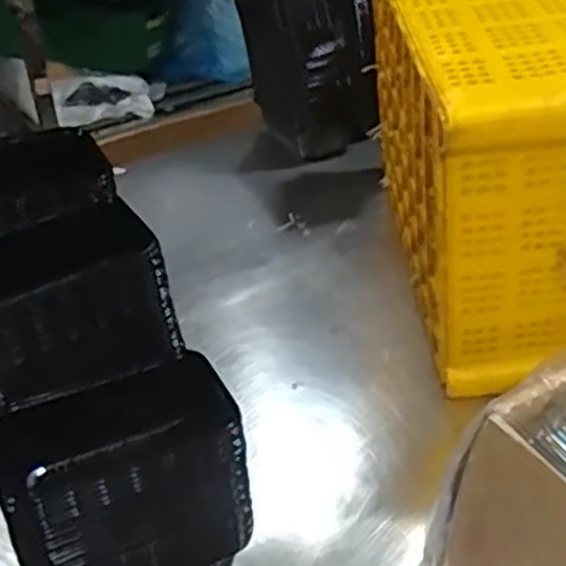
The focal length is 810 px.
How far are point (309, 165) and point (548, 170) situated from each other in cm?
65.5

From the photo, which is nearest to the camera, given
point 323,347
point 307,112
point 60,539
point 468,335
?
point 60,539

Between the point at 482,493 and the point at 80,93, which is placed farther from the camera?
the point at 80,93

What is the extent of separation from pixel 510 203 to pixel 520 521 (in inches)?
11.89

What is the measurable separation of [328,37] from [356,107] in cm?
12.2

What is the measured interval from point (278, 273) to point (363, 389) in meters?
0.263

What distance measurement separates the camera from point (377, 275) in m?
1.099

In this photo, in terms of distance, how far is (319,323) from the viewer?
3.382 ft

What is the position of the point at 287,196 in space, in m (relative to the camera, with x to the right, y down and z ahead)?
(0.008, -0.137, 1.287)

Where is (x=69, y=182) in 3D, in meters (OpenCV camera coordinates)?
(-0.195, -0.093, 0.764)

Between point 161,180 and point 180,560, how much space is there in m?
0.763

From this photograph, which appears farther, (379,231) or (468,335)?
(379,231)

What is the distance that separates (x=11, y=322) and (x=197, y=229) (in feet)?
1.890

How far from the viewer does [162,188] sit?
128.2 centimetres

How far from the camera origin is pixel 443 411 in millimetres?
897

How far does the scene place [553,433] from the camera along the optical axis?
2.043ft

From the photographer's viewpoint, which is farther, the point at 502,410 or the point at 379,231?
the point at 379,231

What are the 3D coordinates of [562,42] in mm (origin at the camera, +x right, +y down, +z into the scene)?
(283, -245, 796)

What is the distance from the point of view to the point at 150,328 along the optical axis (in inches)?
27.43

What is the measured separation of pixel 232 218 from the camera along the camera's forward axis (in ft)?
4.050

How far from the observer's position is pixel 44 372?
66.9cm

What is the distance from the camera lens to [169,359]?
2.330 ft

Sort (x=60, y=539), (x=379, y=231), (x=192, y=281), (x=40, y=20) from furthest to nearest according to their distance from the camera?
(x=40, y=20)
(x=379, y=231)
(x=192, y=281)
(x=60, y=539)
